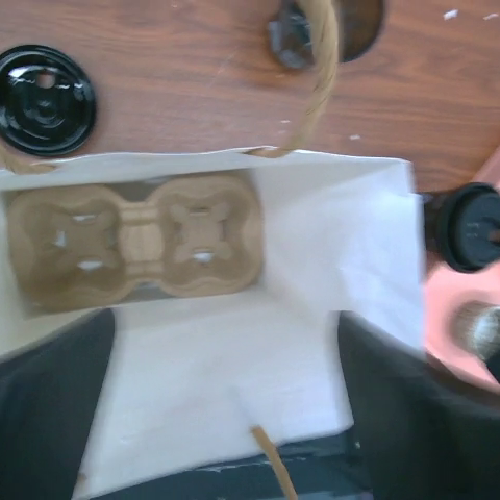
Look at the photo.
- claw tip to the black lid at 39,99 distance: 31.0 centimeters
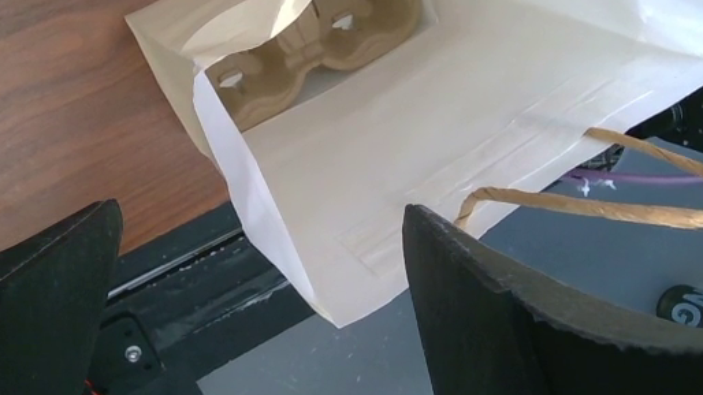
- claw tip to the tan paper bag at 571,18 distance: 23.2 centimeters
